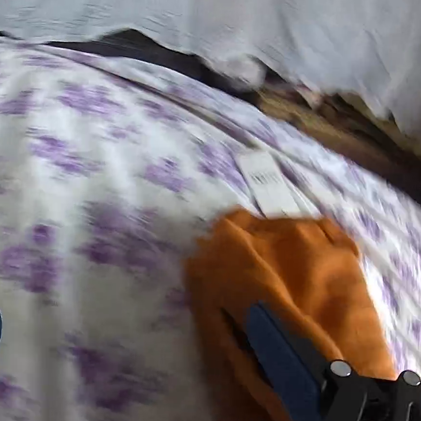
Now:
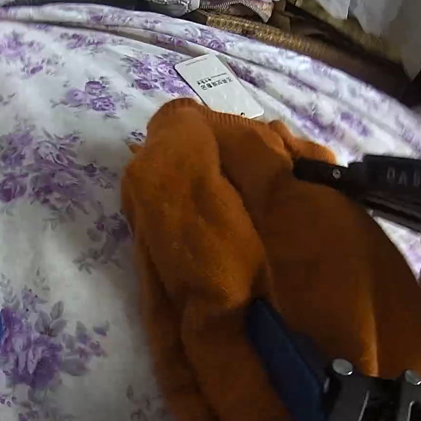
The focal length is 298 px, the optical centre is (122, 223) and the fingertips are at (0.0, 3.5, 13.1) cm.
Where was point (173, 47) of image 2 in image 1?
[234, 135]
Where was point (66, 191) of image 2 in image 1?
[144, 262]
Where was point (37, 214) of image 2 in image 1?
[121, 278]
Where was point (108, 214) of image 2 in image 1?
[175, 287]
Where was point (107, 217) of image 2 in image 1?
[173, 289]
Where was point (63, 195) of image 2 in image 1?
[141, 266]
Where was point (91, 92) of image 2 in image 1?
[166, 170]
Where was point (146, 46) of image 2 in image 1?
[212, 129]
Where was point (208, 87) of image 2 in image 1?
[258, 182]
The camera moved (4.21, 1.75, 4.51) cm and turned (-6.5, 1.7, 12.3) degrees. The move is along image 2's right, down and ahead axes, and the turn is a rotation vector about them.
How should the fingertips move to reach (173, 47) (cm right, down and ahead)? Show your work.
Match in image 1: (234, 135)
Lens distortion: too large to triangulate
Depth by eye ≈ 26.7 cm
Right of the camera ≈ 5.3 cm
Down from the camera ≈ -18.3 cm
Offset = (right, down, depth) − fingertips = (5.3, -18.3, 26.7) − (0.0, 3.5, 13.1) = (5.3, -21.8, 13.6) cm
If I closed now, would that point be between the fingertips? no
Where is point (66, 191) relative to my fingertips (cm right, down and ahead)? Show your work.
Match in image 1: (144, 262)
Lens distortion: small
Without the rotation = (144, 262) rotated by (6.5, -1.7, -12.3) degrees = (139, 224)
Shift in x = 139 − 66 = 73 px
Pixels from centre = 139 − 122 = 17 px
Depth = (focal length × move right − pixels from centre × move ahead) / shift = (298 × 4.21 − 17 × 4.51) / 73 = (1254.58 − 76.67) / 73 = 1177.91 / 73 = 16.1 cm
Right of the camera = (x − centre x) × depth / focal length = (66 − 122) × 16.1 / 298 = -3.0 cm
Down from the camera = (y − centre y) × depth / focal length = (191 − 223) × 16.1 / 298 = -1.7 cm
Offset = (right, down, depth) − fingertips = (-3.0, -1.7, 16.1) − (0.0, 3.5, 13.1) = (-3.0, -5.2, 3.0) cm
If I closed now, would that point be between the fingertips? no
